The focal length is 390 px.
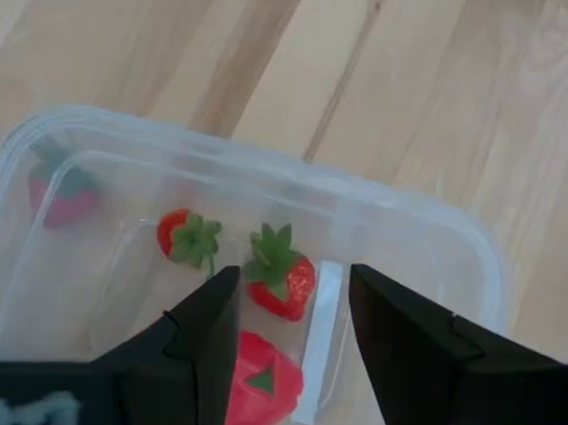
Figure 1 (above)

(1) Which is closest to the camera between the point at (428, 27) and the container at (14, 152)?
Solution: container at (14, 152)
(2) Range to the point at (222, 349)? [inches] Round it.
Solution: 3
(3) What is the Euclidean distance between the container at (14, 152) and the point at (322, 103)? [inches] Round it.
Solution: 6
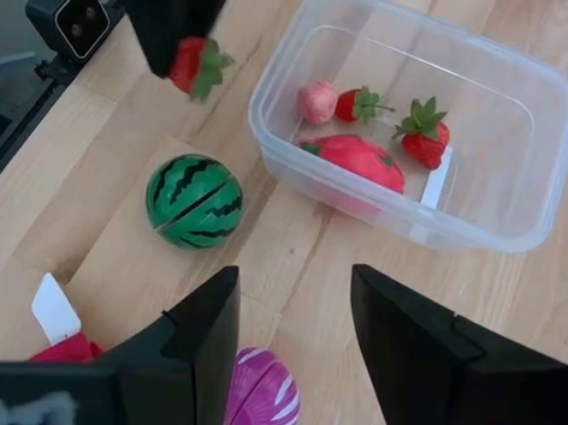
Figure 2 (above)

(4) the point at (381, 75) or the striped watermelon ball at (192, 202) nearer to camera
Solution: striped watermelon ball at (192, 202)
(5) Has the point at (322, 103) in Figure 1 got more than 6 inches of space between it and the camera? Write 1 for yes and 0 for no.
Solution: 1
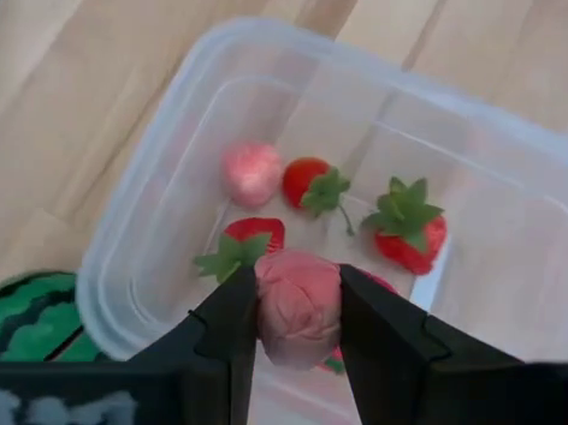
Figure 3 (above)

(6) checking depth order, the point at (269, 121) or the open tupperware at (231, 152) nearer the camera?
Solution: open tupperware at (231, 152)
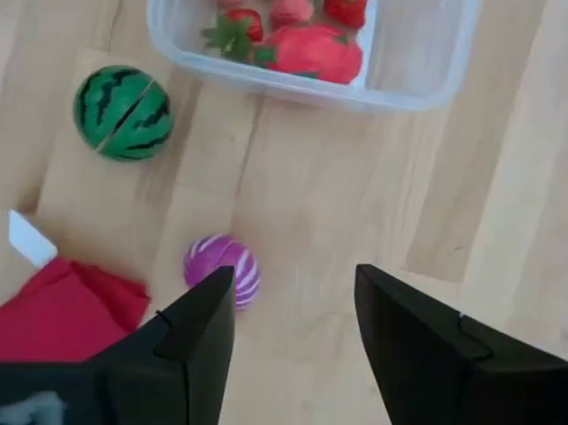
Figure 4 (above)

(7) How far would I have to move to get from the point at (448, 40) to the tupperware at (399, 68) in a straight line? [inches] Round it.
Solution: 3
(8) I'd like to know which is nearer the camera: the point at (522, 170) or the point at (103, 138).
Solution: point at (103, 138)
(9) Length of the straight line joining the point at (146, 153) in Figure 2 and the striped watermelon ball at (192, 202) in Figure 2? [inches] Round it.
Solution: 4
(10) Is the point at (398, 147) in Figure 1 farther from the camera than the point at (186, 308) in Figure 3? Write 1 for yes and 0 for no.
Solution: 1
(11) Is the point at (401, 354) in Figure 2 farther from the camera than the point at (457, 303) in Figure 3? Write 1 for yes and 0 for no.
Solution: 0
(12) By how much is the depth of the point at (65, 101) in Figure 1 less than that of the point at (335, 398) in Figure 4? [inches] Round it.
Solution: 4
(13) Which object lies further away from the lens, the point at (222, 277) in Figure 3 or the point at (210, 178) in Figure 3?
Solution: point at (210, 178) in Figure 3
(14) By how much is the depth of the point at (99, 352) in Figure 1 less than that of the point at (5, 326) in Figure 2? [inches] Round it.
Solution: 2
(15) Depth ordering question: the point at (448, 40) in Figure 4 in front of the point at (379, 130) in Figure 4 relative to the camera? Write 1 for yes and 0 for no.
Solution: 1
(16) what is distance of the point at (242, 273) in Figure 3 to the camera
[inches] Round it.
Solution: 4
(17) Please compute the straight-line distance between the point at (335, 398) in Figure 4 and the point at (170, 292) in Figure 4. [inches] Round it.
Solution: 6
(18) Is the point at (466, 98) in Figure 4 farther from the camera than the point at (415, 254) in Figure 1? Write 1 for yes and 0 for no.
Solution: 1
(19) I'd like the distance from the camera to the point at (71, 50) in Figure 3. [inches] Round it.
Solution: 8
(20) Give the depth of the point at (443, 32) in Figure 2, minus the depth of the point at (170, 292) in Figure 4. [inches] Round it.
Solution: -2
